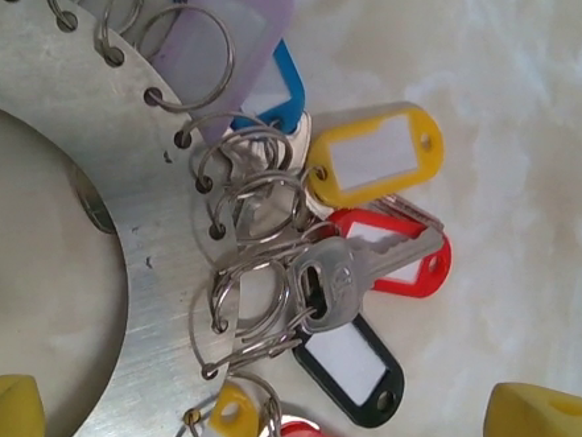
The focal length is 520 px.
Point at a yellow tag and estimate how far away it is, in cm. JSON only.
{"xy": [376, 157], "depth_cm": 14.8}
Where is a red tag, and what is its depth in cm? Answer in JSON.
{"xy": [417, 280], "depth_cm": 15.8}
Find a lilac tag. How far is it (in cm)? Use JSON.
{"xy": [188, 60], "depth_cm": 12.4}
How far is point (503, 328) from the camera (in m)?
0.178
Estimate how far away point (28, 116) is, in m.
0.109
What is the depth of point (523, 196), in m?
0.178
